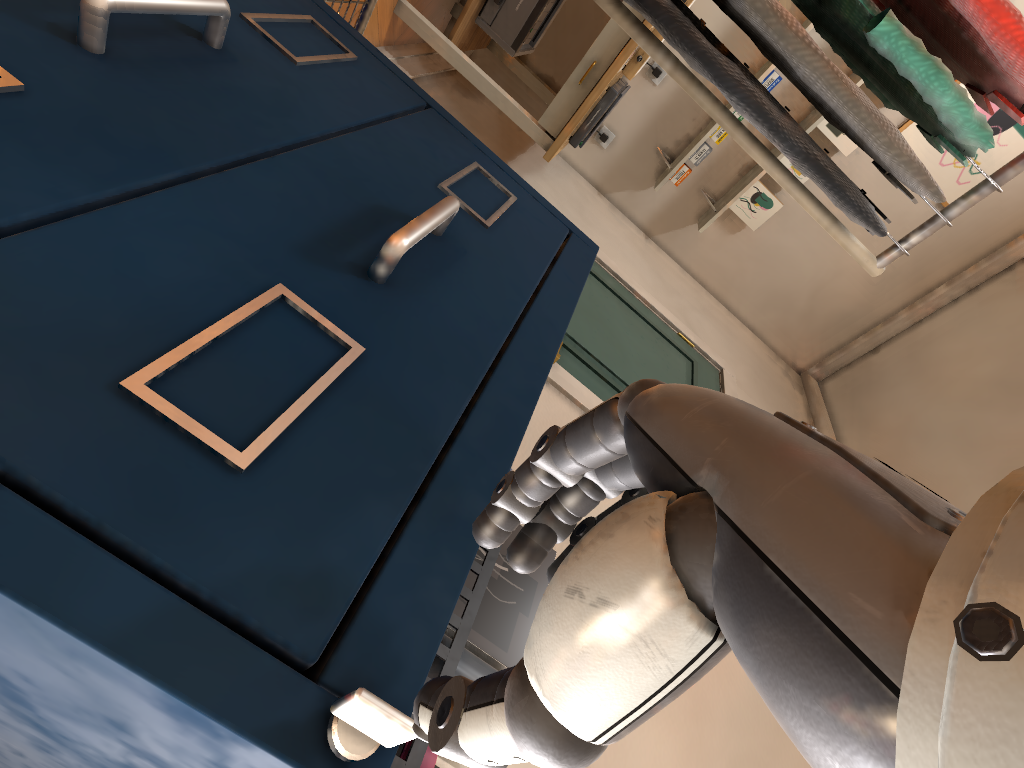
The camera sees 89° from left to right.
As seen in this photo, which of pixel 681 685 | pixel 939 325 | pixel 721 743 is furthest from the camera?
pixel 939 325

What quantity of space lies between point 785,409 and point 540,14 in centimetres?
217.6

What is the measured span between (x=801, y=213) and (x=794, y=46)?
2492mm

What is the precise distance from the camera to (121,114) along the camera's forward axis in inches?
10.45

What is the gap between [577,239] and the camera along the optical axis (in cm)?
54.9

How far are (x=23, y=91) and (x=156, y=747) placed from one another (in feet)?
0.93

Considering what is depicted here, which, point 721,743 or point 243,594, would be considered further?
point 721,743

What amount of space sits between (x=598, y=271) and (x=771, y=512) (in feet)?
7.58

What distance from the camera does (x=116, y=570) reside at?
15.7 centimetres

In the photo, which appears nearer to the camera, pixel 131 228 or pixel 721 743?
pixel 131 228

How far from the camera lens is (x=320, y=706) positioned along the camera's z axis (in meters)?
0.17

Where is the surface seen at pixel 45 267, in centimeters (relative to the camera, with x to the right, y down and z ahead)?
(-17.6, -4.4, 19.7)

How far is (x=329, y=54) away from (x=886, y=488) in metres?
0.53

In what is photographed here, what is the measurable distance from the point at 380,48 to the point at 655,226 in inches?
65.27

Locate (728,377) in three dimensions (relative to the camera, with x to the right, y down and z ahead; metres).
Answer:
(1.007, -0.030, 2.428)

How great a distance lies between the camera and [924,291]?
277.5 cm

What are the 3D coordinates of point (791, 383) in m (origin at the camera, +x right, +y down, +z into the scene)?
(1.624, -0.003, 3.033)

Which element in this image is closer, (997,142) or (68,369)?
(68,369)

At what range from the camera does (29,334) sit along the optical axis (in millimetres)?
180

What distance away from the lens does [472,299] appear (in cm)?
36.0

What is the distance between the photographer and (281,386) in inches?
8.98

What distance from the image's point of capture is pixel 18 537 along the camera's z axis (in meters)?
0.15

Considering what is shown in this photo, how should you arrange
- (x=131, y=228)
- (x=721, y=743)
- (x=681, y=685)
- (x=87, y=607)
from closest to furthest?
(x=681, y=685) → (x=87, y=607) → (x=131, y=228) → (x=721, y=743)
